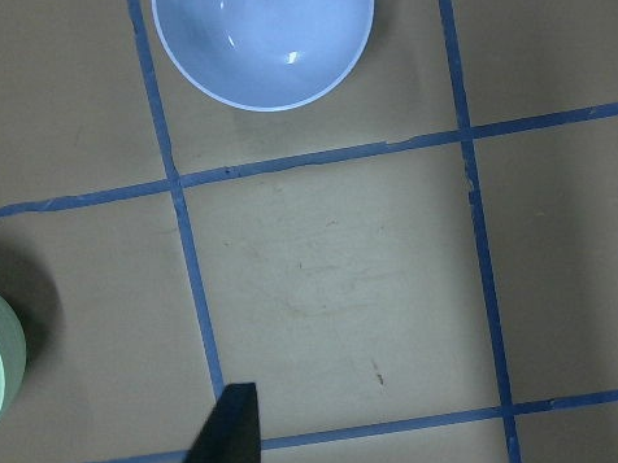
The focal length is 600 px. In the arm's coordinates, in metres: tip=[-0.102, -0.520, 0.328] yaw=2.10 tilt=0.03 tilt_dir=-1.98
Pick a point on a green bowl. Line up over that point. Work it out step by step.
Green bowl: pixel (0, 353)
Where the gripper would land: (418, 211)
Error right in the image ≈ -0.313 m
Error up in the image ≈ -0.090 m
Image right, in the arm's axes = (cos(yaw), sin(yaw)) = (cos(2.10), sin(2.10)) = (-0.505, 0.863)
Image up, in the arm's axes = (-sin(yaw), cos(yaw)) = (-0.863, -0.505)
Move = error right × image right + error up × image up = -0.313 × (-0.505, 0.863) + (-0.090) × (-0.863, -0.505) = (0.236, -0.225) m
Target = tip + move = (-0.102, -0.520) + (0.236, -0.225) = (0.134, -0.745) m
Distance to move = √(0.236² + (-0.225)²) = 0.326 m
Lined up before moving (within 0.02 m)? 0.326 ≥ 0.02, so no
